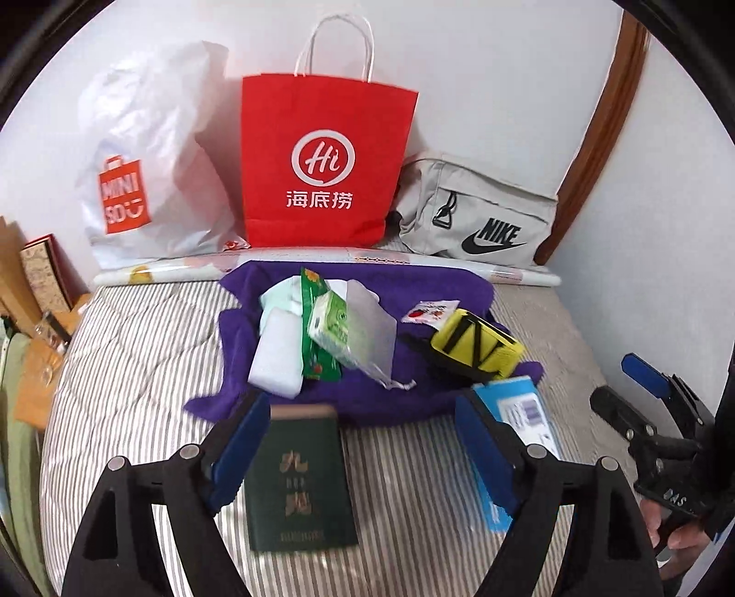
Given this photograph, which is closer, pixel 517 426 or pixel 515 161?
pixel 517 426

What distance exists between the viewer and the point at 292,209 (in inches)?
15.18

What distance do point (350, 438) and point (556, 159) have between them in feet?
2.34

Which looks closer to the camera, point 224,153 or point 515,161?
point 224,153

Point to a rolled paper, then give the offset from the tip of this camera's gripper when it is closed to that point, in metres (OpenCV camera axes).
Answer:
(368,256), offset (0.007, -0.124, 0.270)

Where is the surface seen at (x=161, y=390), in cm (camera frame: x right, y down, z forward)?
(-22.5, 8.0, 24.9)

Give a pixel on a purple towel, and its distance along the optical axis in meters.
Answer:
(414,294), 0.409 meters

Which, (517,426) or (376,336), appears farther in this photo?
(376,336)

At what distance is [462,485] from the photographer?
9.73 inches

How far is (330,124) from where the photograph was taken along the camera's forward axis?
0.970 ft

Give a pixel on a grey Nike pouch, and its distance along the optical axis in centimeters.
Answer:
(478, 216), 41.6 centimeters

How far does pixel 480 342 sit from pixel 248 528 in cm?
30.4

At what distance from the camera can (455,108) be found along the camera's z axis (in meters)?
0.38

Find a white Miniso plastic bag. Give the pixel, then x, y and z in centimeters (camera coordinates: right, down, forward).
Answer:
(152, 175), at (-25.0, -17.1, 23.2)

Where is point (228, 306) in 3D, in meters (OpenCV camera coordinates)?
(-0.178, -0.017, 0.342)

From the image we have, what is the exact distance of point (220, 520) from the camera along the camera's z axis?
183 mm

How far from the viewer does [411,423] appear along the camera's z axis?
288 millimetres

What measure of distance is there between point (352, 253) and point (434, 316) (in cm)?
14.8

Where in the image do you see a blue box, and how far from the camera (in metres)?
[519, 413], 0.247 metres

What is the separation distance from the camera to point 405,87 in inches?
13.49

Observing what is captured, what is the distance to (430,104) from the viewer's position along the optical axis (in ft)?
1.22

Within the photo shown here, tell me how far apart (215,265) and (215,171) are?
0.14 metres

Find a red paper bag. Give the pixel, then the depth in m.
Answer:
(322, 161), 0.335 m
